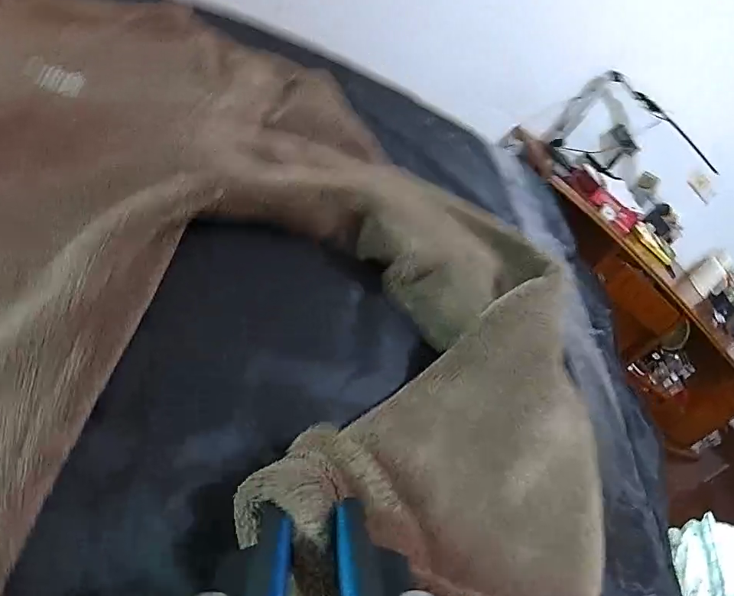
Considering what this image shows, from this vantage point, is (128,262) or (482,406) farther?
(482,406)

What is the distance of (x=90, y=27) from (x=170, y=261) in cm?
31.5

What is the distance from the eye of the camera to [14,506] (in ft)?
0.282

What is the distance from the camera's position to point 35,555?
3.32 inches

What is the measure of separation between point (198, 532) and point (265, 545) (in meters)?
0.041

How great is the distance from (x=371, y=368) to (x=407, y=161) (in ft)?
0.787

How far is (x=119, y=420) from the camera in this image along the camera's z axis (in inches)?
4.93

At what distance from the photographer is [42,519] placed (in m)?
0.092

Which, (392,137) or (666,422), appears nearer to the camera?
(392,137)

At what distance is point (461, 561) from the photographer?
148 millimetres

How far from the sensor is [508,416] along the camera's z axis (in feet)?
0.632

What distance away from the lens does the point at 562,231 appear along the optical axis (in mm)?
485

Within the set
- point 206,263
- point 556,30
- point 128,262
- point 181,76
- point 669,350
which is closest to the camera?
point 128,262

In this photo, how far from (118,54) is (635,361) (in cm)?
193.7

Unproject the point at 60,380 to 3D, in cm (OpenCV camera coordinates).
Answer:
(-9.0, 2.1, 11.5)

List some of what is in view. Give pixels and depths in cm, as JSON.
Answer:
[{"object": "sleeve cuff", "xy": [290, 475], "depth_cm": 11.8}]

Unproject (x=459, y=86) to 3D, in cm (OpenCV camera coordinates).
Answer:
(35.4, -79.4, 159.6)

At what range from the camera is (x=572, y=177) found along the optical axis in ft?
4.918
